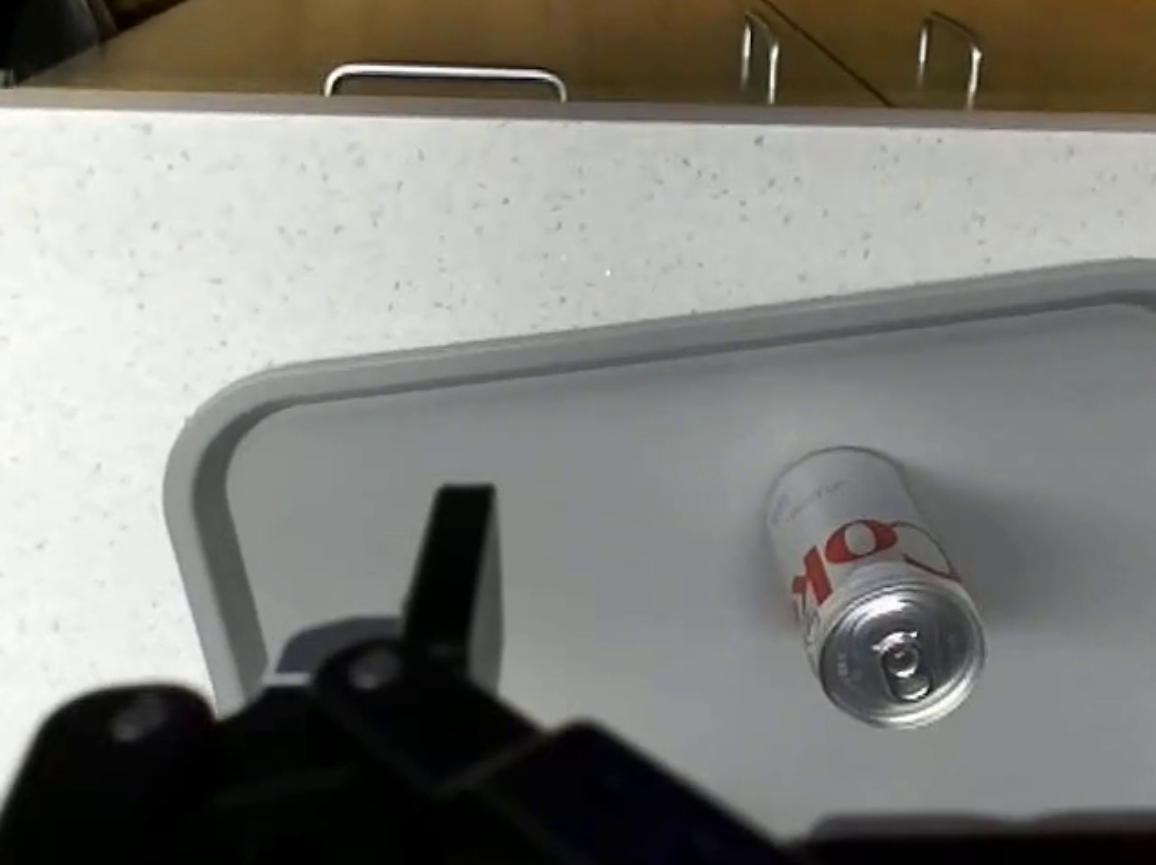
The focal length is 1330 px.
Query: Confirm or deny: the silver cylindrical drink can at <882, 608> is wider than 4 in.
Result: no
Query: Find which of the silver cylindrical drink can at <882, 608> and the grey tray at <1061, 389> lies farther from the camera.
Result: I'd go with the grey tray.
